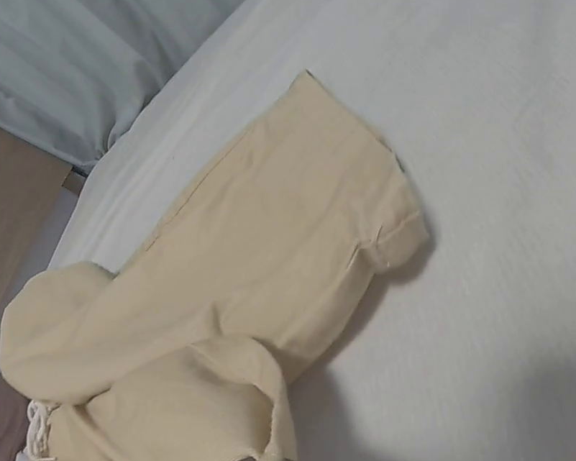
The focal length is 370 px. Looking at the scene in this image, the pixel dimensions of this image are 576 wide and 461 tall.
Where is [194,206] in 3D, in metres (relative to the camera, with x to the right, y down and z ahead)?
(-0.072, -0.019, 0.282)

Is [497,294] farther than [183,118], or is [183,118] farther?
[183,118]

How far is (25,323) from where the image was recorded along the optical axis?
0.972 ft

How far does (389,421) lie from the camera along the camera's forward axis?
0.112 meters

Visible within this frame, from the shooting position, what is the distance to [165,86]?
43.44 inches

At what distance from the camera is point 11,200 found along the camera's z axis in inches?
41.33

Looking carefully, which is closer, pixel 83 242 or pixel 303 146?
pixel 303 146

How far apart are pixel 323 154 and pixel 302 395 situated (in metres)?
0.124

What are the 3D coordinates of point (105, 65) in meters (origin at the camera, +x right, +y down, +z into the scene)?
(-0.572, -0.536, 1.068)

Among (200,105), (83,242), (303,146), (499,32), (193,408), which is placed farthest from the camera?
(83,242)

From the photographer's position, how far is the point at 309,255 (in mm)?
140

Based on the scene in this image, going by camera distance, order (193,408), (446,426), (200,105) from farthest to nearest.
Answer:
(200,105) → (193,408) → (446,426)

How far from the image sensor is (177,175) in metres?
0.437

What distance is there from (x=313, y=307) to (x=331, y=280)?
1.1 cm

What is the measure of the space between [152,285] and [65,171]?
1282 millimetres

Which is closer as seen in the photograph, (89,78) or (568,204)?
(568,204)

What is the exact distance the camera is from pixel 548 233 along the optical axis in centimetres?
10.6

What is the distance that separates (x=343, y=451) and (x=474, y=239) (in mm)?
88

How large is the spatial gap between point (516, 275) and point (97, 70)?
130.2 cm

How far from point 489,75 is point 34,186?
1379 millimetres

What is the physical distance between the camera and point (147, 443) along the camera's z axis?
0.129m

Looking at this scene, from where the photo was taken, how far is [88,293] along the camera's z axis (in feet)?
0.990

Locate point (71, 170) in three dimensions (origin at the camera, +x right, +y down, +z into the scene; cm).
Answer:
(-81.7, -24.3, 128.4)
